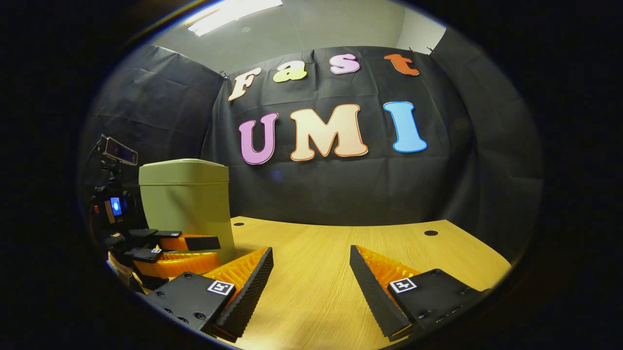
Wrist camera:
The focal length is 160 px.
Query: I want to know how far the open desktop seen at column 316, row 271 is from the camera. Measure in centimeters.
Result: ~32.8 cm
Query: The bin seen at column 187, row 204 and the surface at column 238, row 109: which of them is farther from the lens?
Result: the surface at column 238, row 109
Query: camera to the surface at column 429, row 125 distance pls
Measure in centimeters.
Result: ~52.7 cm
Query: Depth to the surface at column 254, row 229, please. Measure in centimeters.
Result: ~68.3 cm
